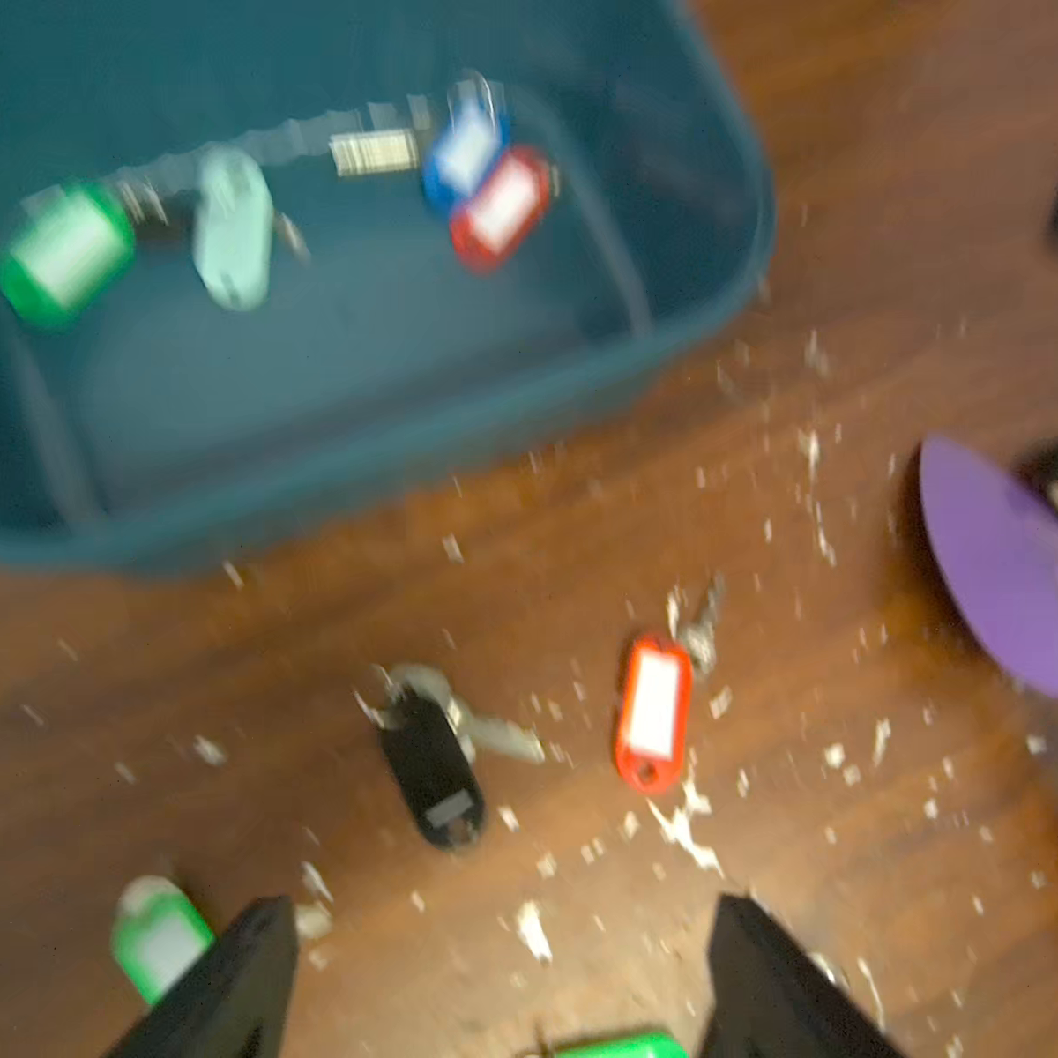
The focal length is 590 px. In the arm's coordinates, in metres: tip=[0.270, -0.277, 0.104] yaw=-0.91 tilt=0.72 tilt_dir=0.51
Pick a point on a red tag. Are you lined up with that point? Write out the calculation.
Red tag: at (503, 211)
Spot straight below the gripper: (451, 822)
Gap right in the image ≈ 0.017 m
Gap up in the image ≈ 0.205 m
Image right, in the arm's axes = (cos(yaw), sin(yaw)) = (cos(-0.91), sin(-0.91)) = (0.614, -0.790)
Image up, in the arm's axes = (-sin(yaw), cos(yaw)) = (0.790, 0.614)
Move = gap right * image right + gap up * image up = 0.017 * (0.614, -0.790) + 0.205 * (0.790, 0.614) = (0.172, 0.112) m
Goal = tip + move = (0.270, -0.277) + (0.172, 0.112) = (0.442, -0.165) m
Distance to move = sqrt(0.172^2 + 0.112^2) = 0.205 m
Lined up (within 0.02 m)? 0.205 >= 0.02, so no
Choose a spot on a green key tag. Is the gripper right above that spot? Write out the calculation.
Green key tag: at (234, 222)
Spot straight below the gripper: (451, 822)
Gap right in the image ≈ -0.081 m
Gap up in the image ≈ 0.191 m
Image right, in the arm's axes = (cos(yaw), sin(yaw)) = (cos(-0.91), sin(-0.91)) = (0.614, -0.790)
Image up, in the arm's axes = (-sin(yaw), cos(yaw)) = (0.790, 0.614)
Move = gap right * image right + gap up * image up = -0.081 * (0.614, -0.790) + 0.191 * (0.790, 0.614) = (0.101, 0.181) m
Goal = tip + move = (0.270, -0.277) + (0.101, 0.181) = (0.371, -0.096) m
Distance to move = sqrt(0.101^2 + 0.181^2) = 0.207 m
Lined up (within 0.02 m)? 0.207 >= 0.02, so no
